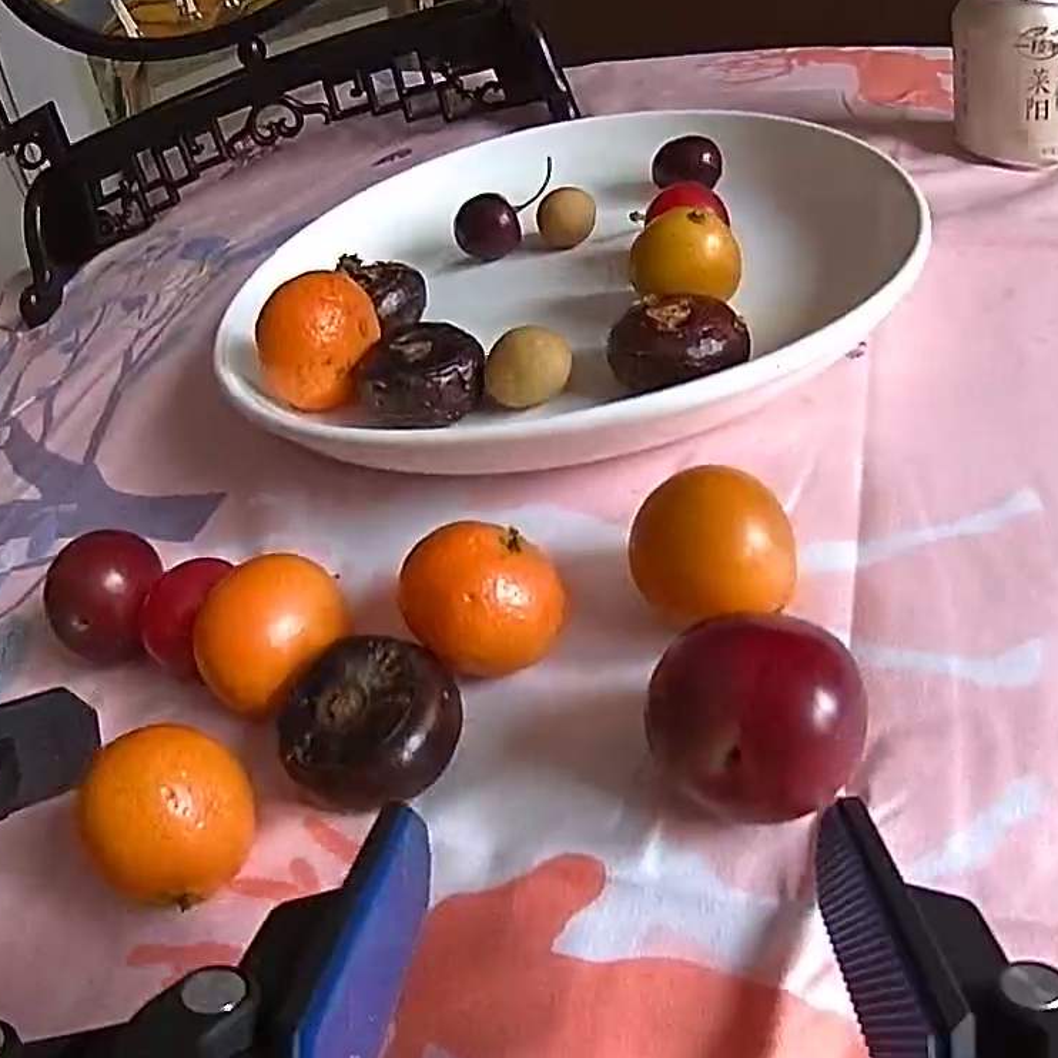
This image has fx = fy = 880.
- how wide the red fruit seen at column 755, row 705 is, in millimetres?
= 40
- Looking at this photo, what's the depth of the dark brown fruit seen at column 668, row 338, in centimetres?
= 23.9
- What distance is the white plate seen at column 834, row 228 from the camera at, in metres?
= 0.302
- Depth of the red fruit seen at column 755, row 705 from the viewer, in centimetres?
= 14.7
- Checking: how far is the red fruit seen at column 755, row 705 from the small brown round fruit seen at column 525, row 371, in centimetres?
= 14.0
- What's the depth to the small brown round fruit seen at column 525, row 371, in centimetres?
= 24.7
